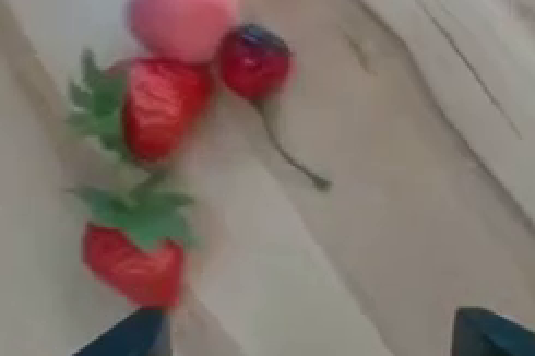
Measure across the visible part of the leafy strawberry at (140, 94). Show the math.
Real span ≈ 3.0 cm
Edges: (136, 160), (143, 57)
Apparent span = sqrt((143 - 136)^2 + (160 - 57)^2) = 103 px
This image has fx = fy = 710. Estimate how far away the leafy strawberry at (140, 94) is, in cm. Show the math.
Depth = focal length * real span / apparent span = 710 * 3.0 / 103 = 20.7 cm
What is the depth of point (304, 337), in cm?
21.6
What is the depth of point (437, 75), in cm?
21.8
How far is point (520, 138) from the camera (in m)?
0.21
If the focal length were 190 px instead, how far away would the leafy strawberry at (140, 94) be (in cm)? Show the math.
Depth = focal length * real span / apparent span = 190 * 3.0 / 103 = 5.5 cm
